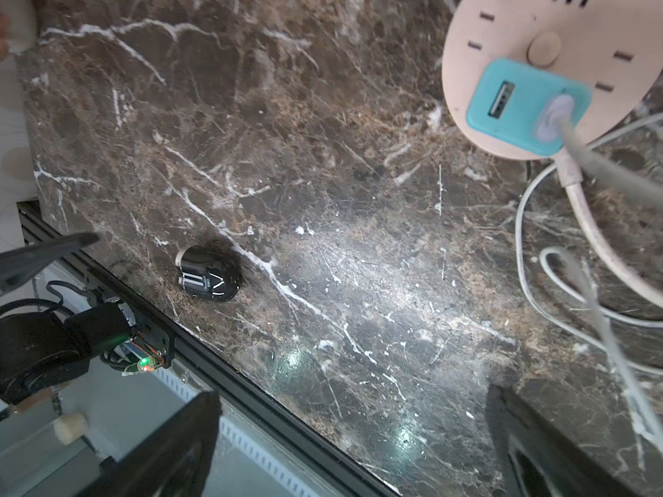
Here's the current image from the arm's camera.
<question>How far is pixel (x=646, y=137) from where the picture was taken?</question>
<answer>Approx. 14.1 centimeters</answer>
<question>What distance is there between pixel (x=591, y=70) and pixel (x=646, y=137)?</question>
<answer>Approx. 5.7 centimeters</answer>
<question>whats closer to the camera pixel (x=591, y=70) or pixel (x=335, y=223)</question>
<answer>Pixel (x=591, y=70)</answer>
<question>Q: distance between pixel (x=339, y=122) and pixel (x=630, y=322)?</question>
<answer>Approx. 23.9 centimeters</answer>
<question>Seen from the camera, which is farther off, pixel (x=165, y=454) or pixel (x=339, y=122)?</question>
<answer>Pixel (x=339, y=122)</answer>
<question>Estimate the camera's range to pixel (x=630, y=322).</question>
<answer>Approx. 16.3 centimeters</answer>
